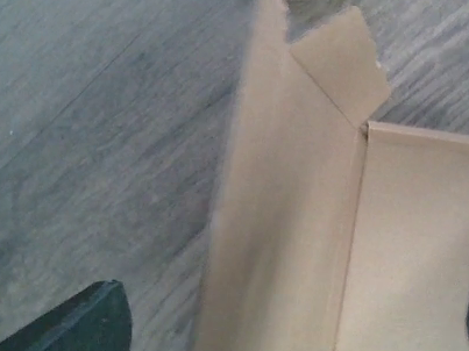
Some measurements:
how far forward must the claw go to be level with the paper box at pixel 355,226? approx. 16.7 cm
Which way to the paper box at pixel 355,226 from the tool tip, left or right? right
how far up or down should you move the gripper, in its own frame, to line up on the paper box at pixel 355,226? down: 9.9 cm
